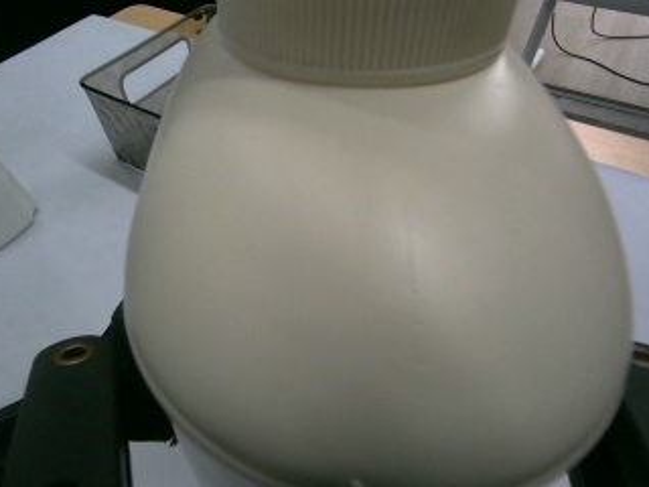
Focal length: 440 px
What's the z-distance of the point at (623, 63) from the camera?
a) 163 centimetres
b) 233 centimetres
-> a)
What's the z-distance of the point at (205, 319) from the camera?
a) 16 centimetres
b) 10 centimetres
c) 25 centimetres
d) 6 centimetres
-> d)
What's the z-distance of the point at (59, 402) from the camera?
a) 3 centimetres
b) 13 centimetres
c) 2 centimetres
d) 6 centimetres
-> d)
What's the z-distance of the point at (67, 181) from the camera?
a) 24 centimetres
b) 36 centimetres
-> b)
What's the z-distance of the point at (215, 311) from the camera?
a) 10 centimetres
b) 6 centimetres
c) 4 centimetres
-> b)
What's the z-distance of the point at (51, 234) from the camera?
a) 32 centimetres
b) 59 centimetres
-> a)
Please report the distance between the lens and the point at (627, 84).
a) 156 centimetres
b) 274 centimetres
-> a)
